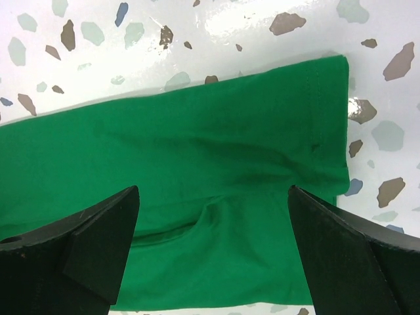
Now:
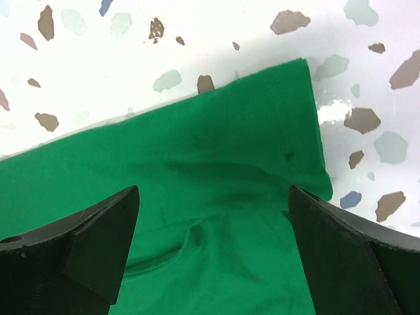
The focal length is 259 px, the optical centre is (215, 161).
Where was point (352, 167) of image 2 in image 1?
[352, 156]
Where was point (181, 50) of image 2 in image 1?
[189, 54]
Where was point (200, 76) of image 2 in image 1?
[207, 76]
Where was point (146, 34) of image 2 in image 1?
[157, 41]
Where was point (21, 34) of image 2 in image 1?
[47, 46]
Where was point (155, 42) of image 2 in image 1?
[165, 47]
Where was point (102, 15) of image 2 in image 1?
[117, 25]
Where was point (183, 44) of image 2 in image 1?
[190, 48]
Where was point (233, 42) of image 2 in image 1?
[236, 45]
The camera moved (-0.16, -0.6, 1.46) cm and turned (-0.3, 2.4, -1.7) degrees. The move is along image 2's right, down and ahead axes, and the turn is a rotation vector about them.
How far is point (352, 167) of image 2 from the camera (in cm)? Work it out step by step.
Same point in image 1: (352, 156)
Lens distortion: small
With the camera's turn undone = (352, 156) rotated by (0.3, -2.4, 1.7) degrees = (339, 159)
Shift in x = 339 − 352 = -13 px
Pixels from centre = 339 − 215 = 124 px
Depth = (focal length × move right − pixels from centre × move ahead) ÷ shift = (259 × (-0.16) − 124 × 1.46) ÷ (-13) = (-41.44 − 181.04) ÷ (-13) = -222.48 ÷ (-13) = 17.1 cm
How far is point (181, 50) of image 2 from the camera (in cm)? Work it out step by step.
Same point in image 1: (189, 54)
Lens distortion: small
With the camera's turn undone = (189, 54) rotated by (0.3, -2.4, 1.7) degrees = (181, 51)
Shift in y = 51 − 50 = 1 px, too small to triangulate
Estimated depth ≈ 15.9 cm
